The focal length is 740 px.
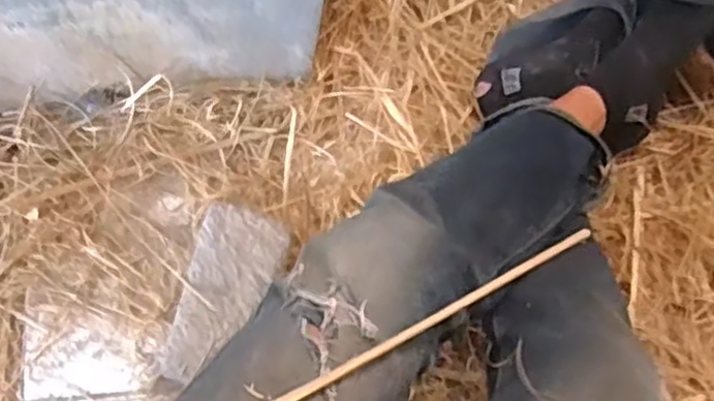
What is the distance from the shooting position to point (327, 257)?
21.96 inches

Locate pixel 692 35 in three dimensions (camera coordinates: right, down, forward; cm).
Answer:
(34.9, -17.4, 84.9)

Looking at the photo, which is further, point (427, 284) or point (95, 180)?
point (95, 180)

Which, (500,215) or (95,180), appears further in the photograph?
(95,180)

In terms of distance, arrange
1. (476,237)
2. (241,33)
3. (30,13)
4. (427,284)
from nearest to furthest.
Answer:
(427,284)
(476,237)
(30,13)
(241,33)

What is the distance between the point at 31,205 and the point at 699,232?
76.9 centimetres

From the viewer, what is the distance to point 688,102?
98.1 cm

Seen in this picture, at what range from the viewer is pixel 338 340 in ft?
1.707

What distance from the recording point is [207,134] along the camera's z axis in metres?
0.927

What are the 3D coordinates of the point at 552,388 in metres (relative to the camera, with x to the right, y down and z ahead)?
(0.148, 0.145, 0.597)

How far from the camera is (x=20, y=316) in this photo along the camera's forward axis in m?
0.806

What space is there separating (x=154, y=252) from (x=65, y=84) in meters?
0.237

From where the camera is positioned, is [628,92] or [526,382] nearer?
[526,382]

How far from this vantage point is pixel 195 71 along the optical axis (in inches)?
35.66

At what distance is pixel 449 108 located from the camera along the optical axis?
3.251 feet

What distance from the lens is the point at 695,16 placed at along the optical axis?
2.757ft

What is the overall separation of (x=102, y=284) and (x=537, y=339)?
48.8 centimetres

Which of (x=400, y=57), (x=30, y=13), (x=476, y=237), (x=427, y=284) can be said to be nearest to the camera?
(x=427, y=284)

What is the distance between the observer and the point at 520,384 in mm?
604

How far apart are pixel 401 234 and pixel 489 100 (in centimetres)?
46.9

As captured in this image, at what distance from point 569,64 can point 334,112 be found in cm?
28.5

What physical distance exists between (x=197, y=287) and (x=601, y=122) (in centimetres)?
48.1

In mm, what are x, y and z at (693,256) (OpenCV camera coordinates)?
(368, 63, 889)
